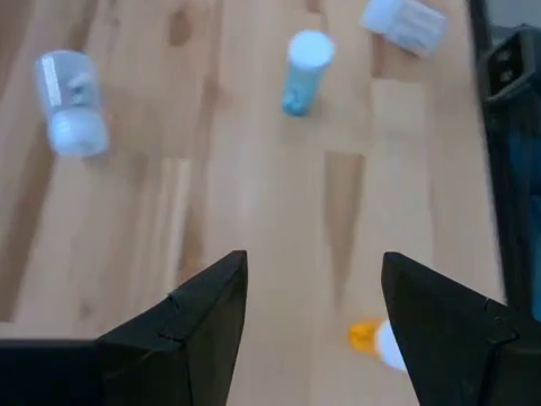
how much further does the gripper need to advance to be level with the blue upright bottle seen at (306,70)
146 mm

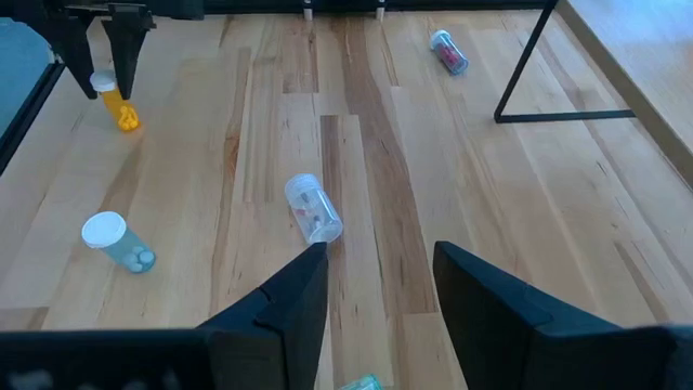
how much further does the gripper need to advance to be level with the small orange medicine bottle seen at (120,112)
268 mm

